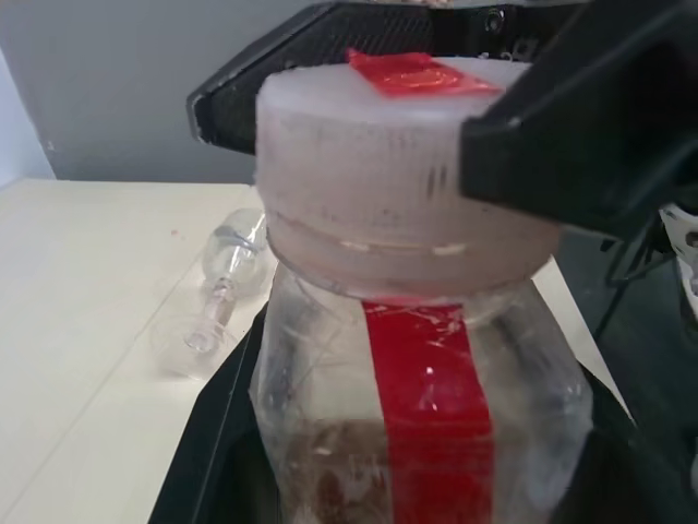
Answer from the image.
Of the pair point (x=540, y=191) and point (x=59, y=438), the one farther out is point (x=59, y=438).
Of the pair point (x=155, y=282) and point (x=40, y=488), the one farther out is point (x=155, y=282).
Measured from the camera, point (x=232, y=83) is 3 inches away.
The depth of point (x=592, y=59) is 3 inches.
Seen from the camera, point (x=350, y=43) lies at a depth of 3 inches.
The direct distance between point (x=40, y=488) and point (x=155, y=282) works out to 8 inches.
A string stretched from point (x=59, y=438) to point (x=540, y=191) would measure 14 inches.
